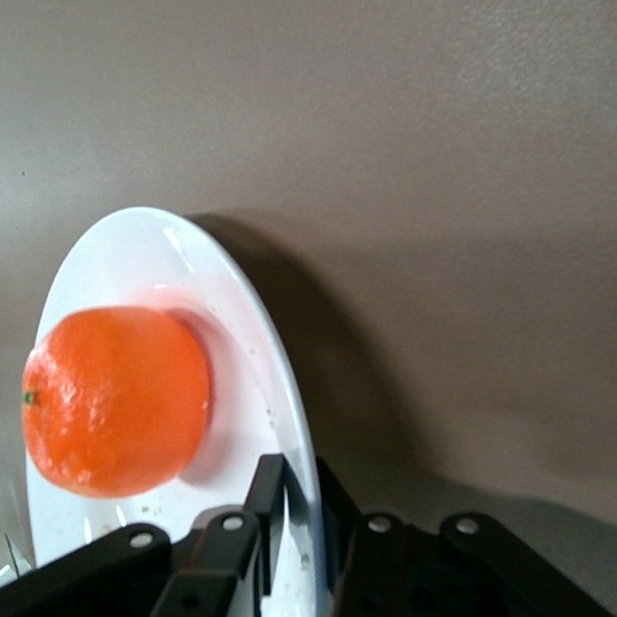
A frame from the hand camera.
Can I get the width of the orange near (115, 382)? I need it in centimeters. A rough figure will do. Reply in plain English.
Side to side, the width of the orange near (115, 382) is about 6 cm.
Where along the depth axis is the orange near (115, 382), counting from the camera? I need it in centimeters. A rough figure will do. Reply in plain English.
The distance between the lens and the orange near (115, 382) is 17 cm.
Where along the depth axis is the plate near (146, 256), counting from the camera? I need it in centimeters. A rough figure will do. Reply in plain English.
The camera sees the plate near (146, 256) at a depth of 19 cm.
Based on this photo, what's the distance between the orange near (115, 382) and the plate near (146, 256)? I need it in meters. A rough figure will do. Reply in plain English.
The distance of the orange near (115, 382) from the plate near (146, 256) is about 0.05 m.
